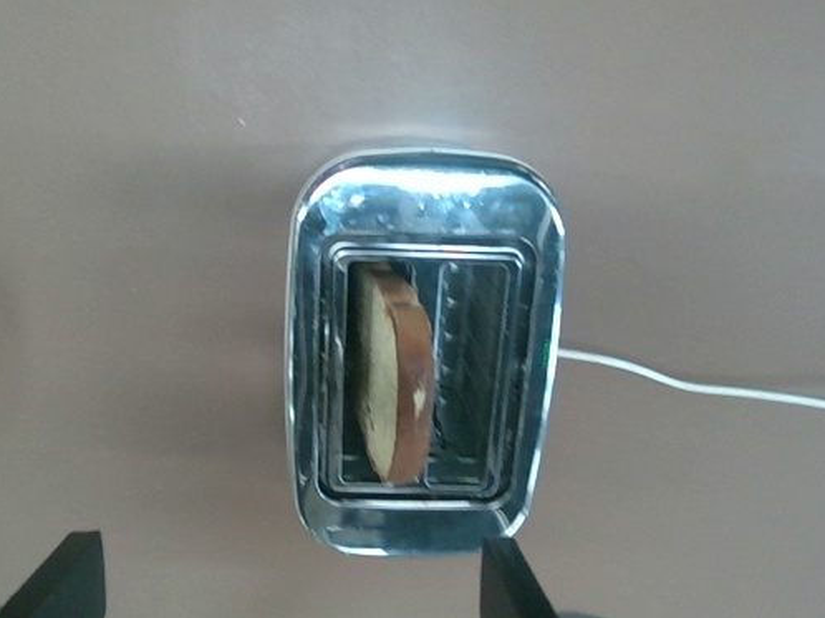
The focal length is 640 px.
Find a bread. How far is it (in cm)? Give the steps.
Pixel: (395, 335)
Opposite edges: (393, 272), (393, 482)
Size in pixels = 482 - 272 = 210 px
True size ≈ 11.3 cm
Depth = focal length · true size / size in pixels = 640 · 11.3 / 210 = 34.4 cm
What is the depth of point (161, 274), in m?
0.54
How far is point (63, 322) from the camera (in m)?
0.56
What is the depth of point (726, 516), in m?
0.60
